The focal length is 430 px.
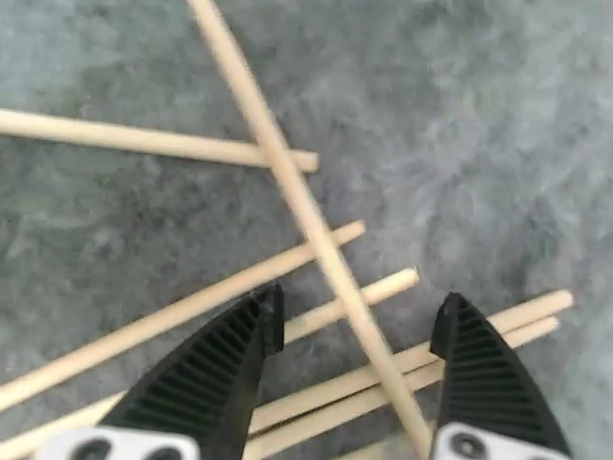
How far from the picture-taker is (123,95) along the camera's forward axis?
117 millimetres

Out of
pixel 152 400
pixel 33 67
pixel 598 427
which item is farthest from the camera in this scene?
pixel 598 427

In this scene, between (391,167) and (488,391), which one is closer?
(488,391)

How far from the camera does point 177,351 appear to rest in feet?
0.318

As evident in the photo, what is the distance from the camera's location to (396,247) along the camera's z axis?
12.7cm

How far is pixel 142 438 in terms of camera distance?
2.87 inches

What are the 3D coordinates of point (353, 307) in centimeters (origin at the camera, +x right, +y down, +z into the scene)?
(1.1, 2.2, 12.3)

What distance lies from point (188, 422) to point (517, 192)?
11.0 cm

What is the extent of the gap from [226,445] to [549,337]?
0.103 metres

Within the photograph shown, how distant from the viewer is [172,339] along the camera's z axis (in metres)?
0.122

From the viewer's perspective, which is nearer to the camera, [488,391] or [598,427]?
[488,391]

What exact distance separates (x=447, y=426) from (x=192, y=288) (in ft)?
0.247

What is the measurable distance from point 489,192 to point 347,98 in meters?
0.051

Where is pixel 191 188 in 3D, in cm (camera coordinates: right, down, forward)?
(-3.5, -1.2, 12.0)

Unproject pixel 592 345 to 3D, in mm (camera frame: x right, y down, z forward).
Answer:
(87, 36, 137)

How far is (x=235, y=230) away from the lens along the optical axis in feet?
0.399

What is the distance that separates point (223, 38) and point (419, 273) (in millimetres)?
85

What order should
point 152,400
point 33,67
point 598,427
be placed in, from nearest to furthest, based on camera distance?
point 152,400, point 33,67, point 598,427

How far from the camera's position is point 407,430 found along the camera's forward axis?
0.125 m

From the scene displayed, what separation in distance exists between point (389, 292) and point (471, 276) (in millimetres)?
26

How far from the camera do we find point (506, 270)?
0.432ft

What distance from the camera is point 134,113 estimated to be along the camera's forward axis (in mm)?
118
